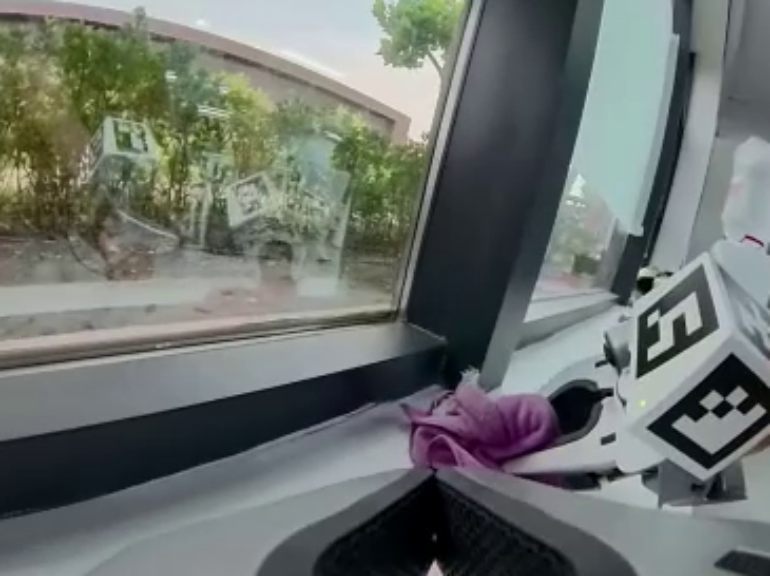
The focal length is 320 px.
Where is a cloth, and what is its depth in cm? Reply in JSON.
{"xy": [477, 427], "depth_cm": 21.5}
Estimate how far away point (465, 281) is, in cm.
31.8
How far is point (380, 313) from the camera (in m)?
0.358
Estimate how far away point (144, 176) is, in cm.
16.0
